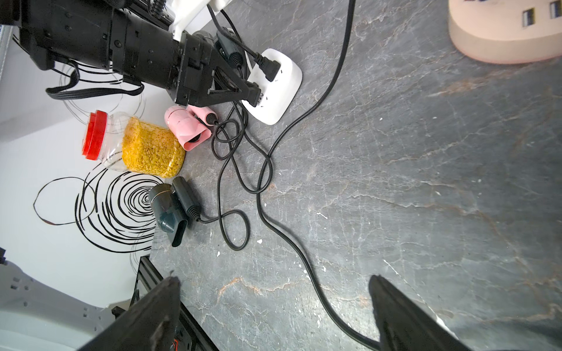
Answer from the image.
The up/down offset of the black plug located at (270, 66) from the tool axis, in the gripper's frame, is 3.6 in up.
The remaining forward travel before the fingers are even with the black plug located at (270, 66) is 10.6 in.
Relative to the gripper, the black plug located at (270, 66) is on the left.
